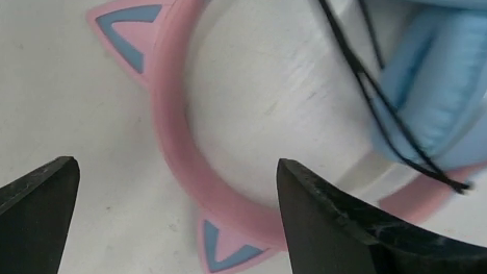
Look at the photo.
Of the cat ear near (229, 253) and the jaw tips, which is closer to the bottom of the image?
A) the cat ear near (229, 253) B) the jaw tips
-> A
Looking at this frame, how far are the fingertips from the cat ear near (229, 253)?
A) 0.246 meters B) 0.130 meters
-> B
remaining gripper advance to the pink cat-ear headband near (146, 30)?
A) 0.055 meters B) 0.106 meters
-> B
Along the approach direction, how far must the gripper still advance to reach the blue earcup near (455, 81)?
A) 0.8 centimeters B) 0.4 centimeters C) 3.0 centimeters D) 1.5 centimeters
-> C
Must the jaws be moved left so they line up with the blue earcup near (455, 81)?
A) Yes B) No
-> B
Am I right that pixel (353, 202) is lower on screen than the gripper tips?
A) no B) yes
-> B
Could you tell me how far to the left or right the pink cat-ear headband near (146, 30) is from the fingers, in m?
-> Left by 0.020 meters.
